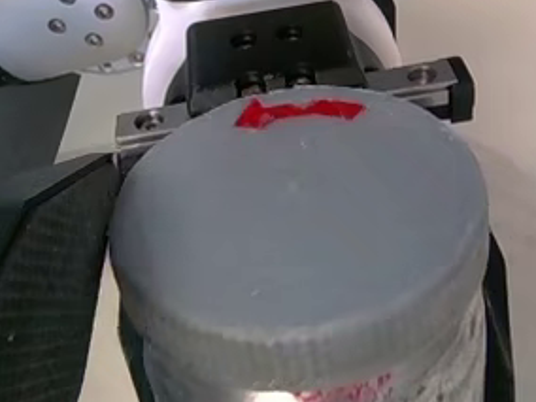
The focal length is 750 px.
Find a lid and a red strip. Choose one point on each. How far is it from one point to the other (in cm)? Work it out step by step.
Lid: pixel (301, 233), depth ~ 8.8 cm
Red strip: pixel (259, 116), depth ~ 10.8 cm
Difference across the image ~ 1.5 cm
Depth difference = 10.8 - 8.8 = 2.0 cm
Total distance = sqrt(difference across the image**2 + depth difference**2) = sqrt(1.5**2 + 2.0**2) = 2.5 cm
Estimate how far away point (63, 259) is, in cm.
7.8
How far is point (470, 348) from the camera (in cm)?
9.5
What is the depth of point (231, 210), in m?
0.09
